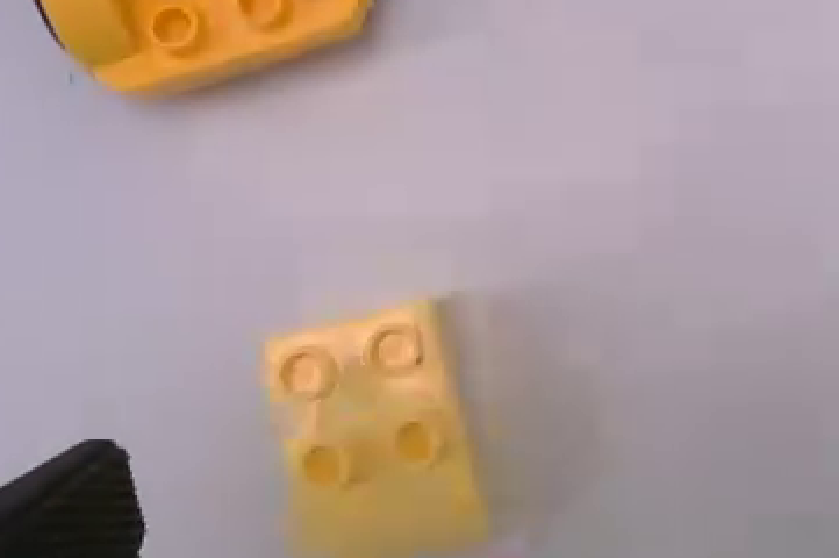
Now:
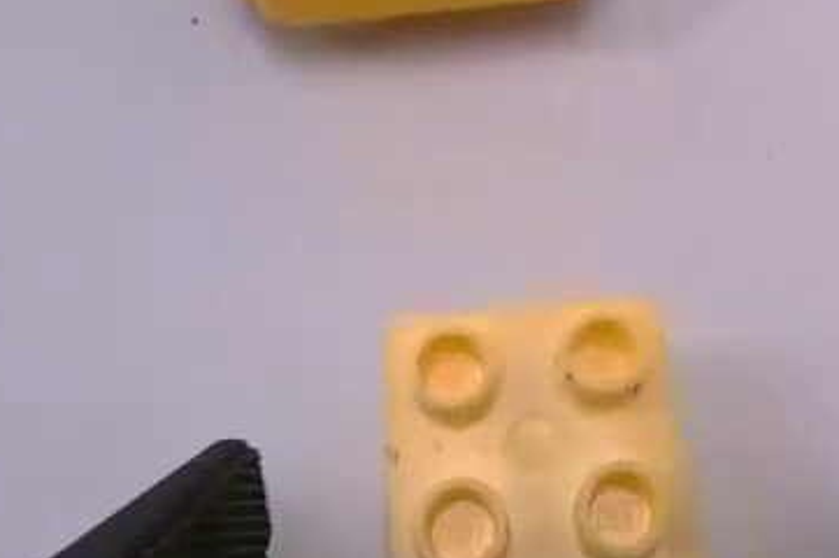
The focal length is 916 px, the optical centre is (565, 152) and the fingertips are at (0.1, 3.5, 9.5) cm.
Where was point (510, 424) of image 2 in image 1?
[345, 395]
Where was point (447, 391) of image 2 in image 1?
[303, 385]
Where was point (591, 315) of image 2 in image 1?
[384, 325]
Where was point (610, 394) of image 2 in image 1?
[403, 367]
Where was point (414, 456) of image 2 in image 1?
[290, 426]
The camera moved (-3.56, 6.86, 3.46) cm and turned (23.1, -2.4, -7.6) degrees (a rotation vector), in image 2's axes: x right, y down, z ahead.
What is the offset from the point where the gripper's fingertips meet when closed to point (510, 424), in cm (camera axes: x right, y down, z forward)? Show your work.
Match in image 1: (345, 395)
Lens distortion: small
Corrected for the turn = (345, 395) rotated by (-23.1, 2.4, 7.6) degrees = (279, 820)
Disparity in y = 820 - 424 = 396 px
Pixels from centre = 820 - 152 = 668 px
Depth = (focal length · move down - pixels from centre · move ahead) / disparity = (916 · 6.86 - 668 · 3.46) / 396 = (6283.76 - 2311.28) / 396 = 3972.48 / 396 = 10.0 cm
Right of the camera = (x - centre x) · depth / focal length = (510 - 565) · 10.0 / 916 = -0.6 cm
Down from the camera = (y - centre y) · depth / focal length = (424 - 152) · 10.0 / 916 = 3.0 cm
From the fingertips = (right, down, depth) - fingertips = (-0.6, 3.0, 10.0) - (0.1, 3.5, 9.5) = (-0.7, -0.5, 0.5) cm
Between the fingers? maybe
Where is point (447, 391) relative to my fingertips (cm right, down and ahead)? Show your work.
Match in image 1: (303, 385)
Lens distortion: small
Corrected for the turn = (303, 385) rotated by (-23.1, 2.4, 7.6) degrees = (233, 797)
Disparity in y = 797 - 391 = 406 px
Pixels from centre = 797 - 152 = 645 px
Depth = (focal length · move down - pixels from centre · move ahead) / disparity = (916 · 6.86 - 645 · 3.46) / 406 = (6283.76 - 2231.7) / 406 = 4052.06 / 406 = 10.0 cm
Right of the camera = (x - centre x) · depth / focal length = (447 - 565) · 10.0 / 916 = -1.3 cm
Down from the camera = (y - centre y) · depth / focal length = (391 - 152) · 10.0 / 916 = 2.6 cm
From the fingertips = (right, down, depth) - fingertips = (-1.3, 2.6, 10.0) - (0.1, 3.5, 9.5) = (-1.4, -0.9, 0.5) cm
Between the fingers? maybe
